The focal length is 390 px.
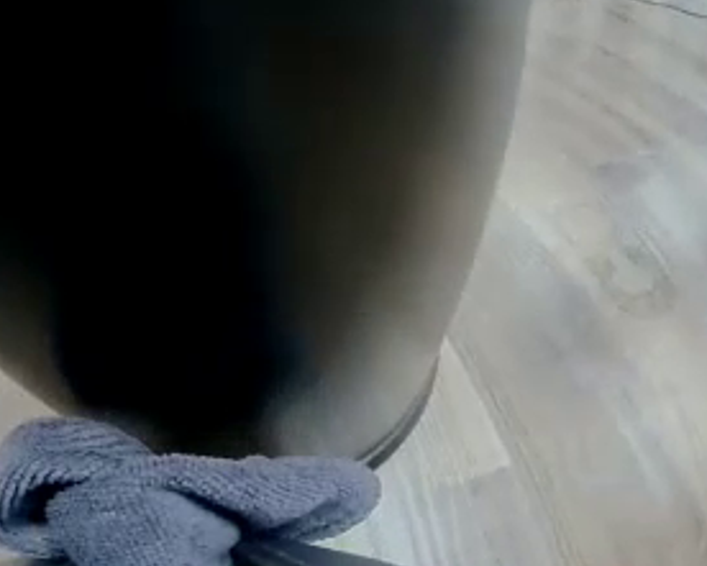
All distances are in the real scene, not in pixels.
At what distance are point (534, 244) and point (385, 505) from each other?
200 millimetres

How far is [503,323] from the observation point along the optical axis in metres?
0.240

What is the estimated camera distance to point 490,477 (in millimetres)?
183

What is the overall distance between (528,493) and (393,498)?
67 mm

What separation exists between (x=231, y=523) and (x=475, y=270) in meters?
0.225

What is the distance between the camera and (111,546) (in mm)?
54

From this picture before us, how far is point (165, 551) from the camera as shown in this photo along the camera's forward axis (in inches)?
2.32

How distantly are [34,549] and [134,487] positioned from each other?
0.094 ft

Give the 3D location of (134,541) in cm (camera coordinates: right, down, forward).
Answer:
(-3.9, 5.1, 5.6)

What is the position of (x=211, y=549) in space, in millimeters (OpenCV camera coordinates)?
(-27, 58, 69)

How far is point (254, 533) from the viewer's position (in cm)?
8.1

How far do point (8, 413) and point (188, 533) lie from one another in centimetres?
22.7

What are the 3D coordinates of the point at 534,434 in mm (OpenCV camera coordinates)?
(96, 72, 199)

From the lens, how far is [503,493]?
0.179 meters

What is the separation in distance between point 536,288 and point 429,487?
144 millimetres

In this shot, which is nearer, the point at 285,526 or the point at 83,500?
the point at 83,500

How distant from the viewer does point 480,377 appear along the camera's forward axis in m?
0.217

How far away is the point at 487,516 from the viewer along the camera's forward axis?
0.565 ft

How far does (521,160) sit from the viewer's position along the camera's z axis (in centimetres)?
35.0
